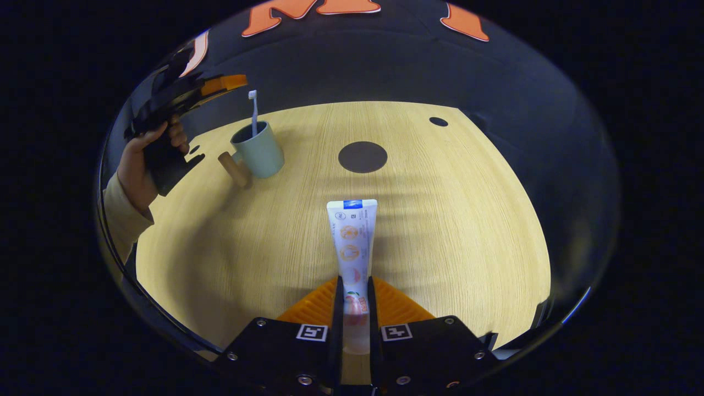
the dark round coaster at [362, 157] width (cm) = 9
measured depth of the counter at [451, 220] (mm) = 242
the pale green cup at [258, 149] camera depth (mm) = 265
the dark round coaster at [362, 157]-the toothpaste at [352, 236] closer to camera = toothpaste
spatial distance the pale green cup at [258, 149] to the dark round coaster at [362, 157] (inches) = 8
